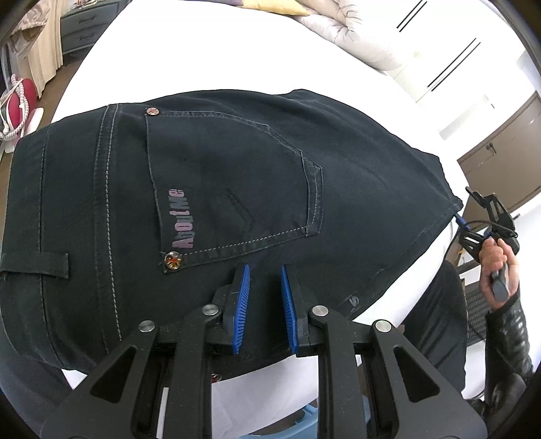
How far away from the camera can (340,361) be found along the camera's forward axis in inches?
1.99

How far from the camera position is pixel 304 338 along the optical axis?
0.07 meters

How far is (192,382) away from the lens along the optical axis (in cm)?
4.3
